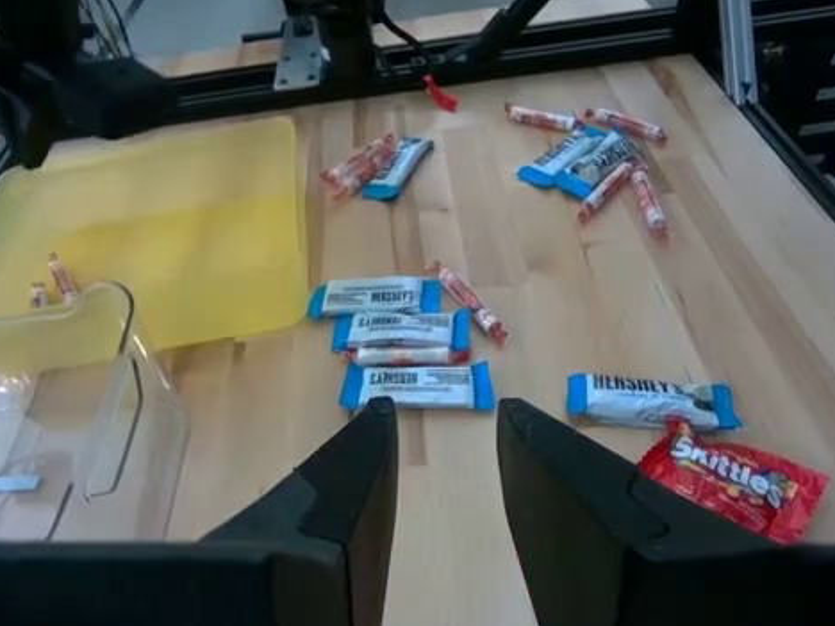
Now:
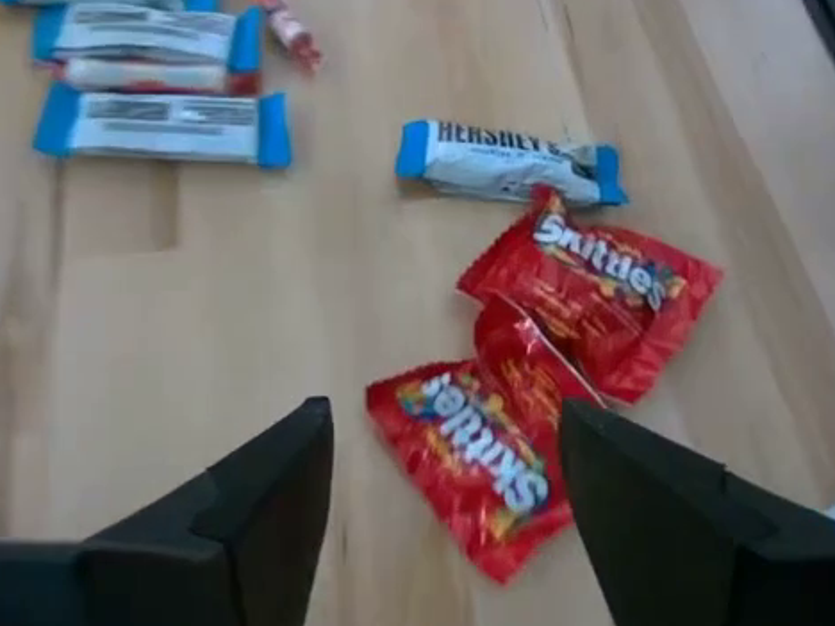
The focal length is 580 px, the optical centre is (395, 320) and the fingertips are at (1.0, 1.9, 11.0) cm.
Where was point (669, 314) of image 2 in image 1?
[788, 510]
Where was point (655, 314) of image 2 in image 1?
[777, 510]
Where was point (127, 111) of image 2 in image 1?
[392, 378]
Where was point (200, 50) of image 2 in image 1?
[433, 338]
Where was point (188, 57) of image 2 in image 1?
[426, 343]
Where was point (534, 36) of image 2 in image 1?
[656, 312]
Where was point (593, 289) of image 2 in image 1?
[721, 492]
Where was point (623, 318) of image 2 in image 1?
[749, 513]
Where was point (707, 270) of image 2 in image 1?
[815, 476]
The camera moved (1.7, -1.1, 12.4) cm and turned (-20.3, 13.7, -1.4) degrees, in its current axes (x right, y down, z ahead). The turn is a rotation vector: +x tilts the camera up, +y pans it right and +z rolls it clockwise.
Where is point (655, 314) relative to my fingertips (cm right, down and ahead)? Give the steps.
Same point in image 1: (777, 510)
Lens distortion: small
With the camera's turn undone = (777, 510) rotated by (20.3, -13.7, 1.4) degrees = (588, 295)
Parallax in x = 588 - 655 = -67 px
Pixels from centre = 588 - 395 = 193 px
Depth = (focal length * move right - pixels from centre * move ahead) / parallax = (580 * 1.7 - 193 * 12.4) / (-67) = (986 - 2393.2) / (-67) = -1407.2 / (-67) = 21.0 cm
Right of the camera = (x - centre x) * depth / focal length = (655 - 395) * 21.0 / 580 = 9.4 cm
Down from the camera = (y - centre y) * depth / focal length = (314 - 320) * 21.0 / 580 = -0.2 cm
Offset = (right, down, depth) - fingertips = (9.4, -0.2, 21.0) - (1.0, 1.9, 11.0) = (8.4, -2.1, 10.0) cm
Between the fingers? no
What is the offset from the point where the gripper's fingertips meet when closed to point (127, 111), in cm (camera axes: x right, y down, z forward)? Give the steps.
Same point in image 1: (392, 378)
Lens distortion: small
With the camera's turn undone = (392, 378) rotated by (20.3, -13.7, 1.4) degrees = (248, 165)
Parallax in x = 248 - 127 = 121 px
Pixels from centre = 248 - 395 = -147 px
Depth = (focal length * move right - pixels from centre * move ahead) / parallax = (580 * 1.7 - (-147) * 12.4) / 121 = (986 - (-1822.8)) / 121 = 2808.8 / 121 = 23.2 cm
Right of the camera: about -10.8 cm
Down from the camera: about -8.5 cm
Offset = (right, down, depth) - fingertips = (-10.8, -8.5, 23.2) - (1.0, 1.9, 11.0) = (-11.8, -10.4, 12.2) cm
Between the fingers? no
